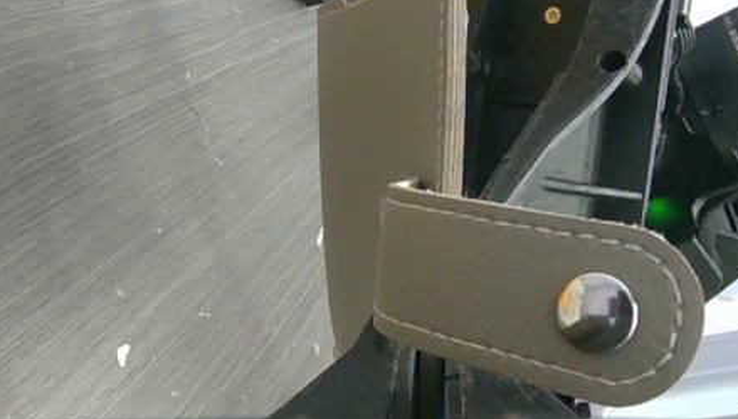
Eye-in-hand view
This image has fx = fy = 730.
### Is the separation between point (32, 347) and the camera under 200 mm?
no

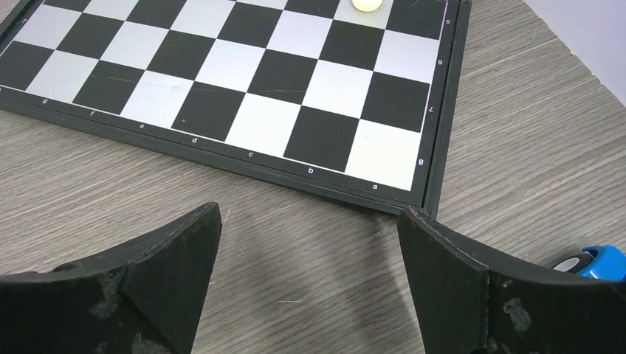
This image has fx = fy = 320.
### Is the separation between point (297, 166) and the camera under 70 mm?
no

